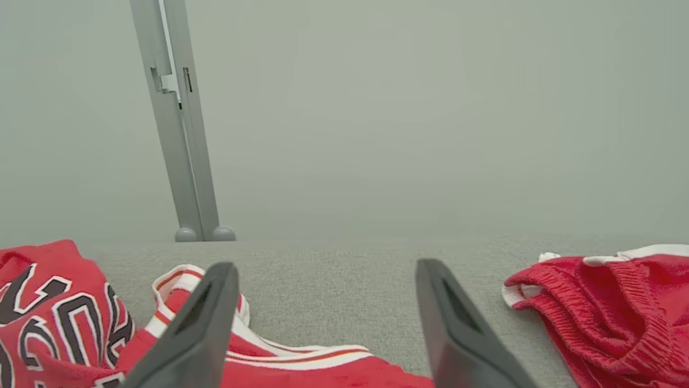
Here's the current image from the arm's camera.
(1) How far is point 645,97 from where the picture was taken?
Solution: 699 millimetres
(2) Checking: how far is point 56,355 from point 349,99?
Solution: 565 millimetres
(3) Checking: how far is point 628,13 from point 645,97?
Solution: 126 millimetres
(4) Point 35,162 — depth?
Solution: 725 millimetres
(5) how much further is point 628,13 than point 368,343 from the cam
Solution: 363 millimetres
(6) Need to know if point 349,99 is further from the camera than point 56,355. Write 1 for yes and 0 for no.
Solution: 1
